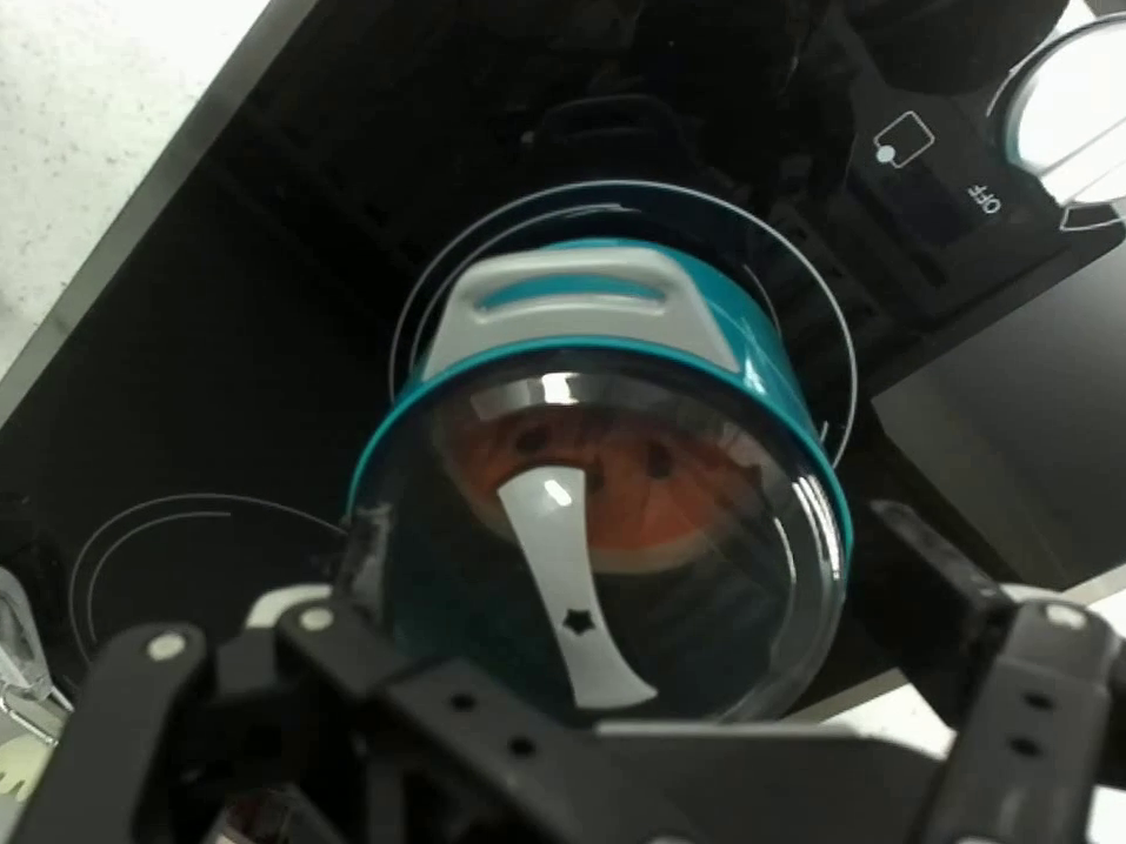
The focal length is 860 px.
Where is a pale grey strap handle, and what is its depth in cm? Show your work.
Position in the image: (667, 319)
Edges: (442, 314), (708, 308)
Size in pixels = sqrt((708 - 442)^2 + (314 - 308)^2) = 266 px
True size: about 5.2 cm
Distance from the camera = focal length * true size / size in pixels = 860 * 5.2 / 266 = 16.8 cm
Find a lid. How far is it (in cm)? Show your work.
Position in the image: (594, 548)
Edges: (368, 454), (838, 611)
Size in pixels = sqrt((838 - 368)^2 + (611 - 454)^2) = 496 px
True size: about 10.7 cm
Distance from the camera = focal length * true size / size in pixels = 860 * 10.7 / 496 = 18.6 cm
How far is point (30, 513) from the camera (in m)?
0.351
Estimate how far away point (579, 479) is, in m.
0.179
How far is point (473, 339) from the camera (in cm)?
17.8
